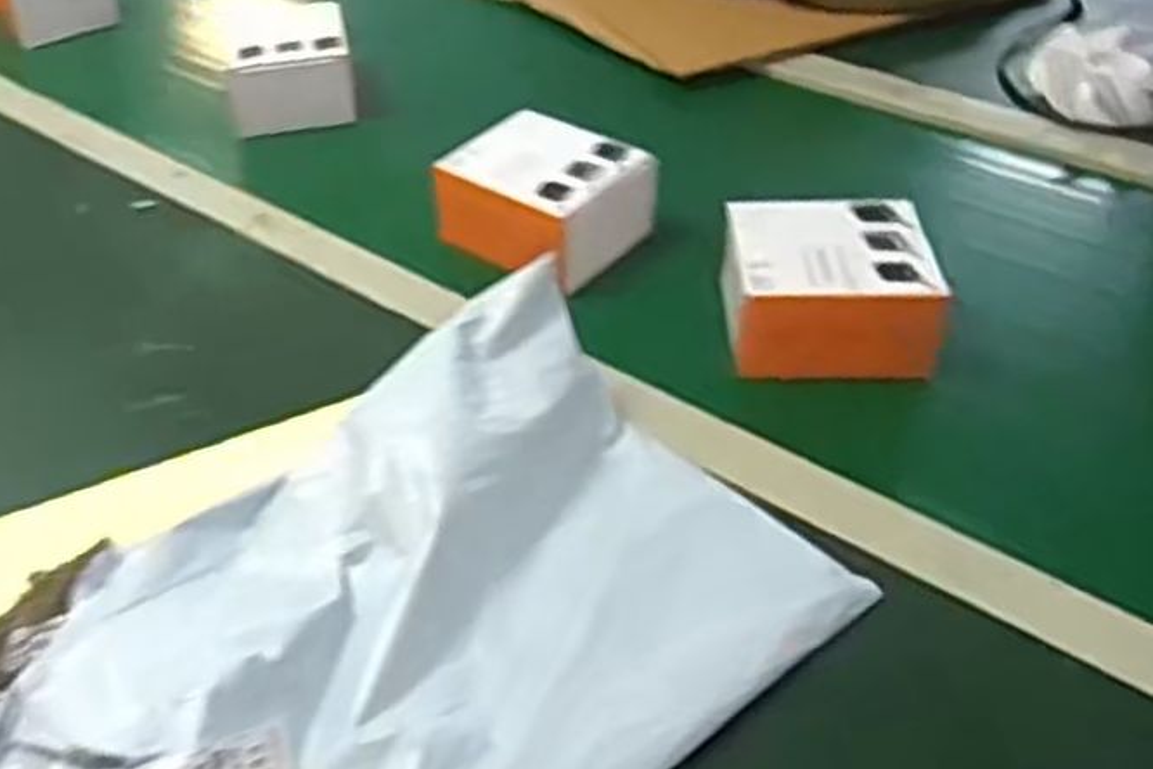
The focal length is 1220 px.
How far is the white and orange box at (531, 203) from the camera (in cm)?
83.8
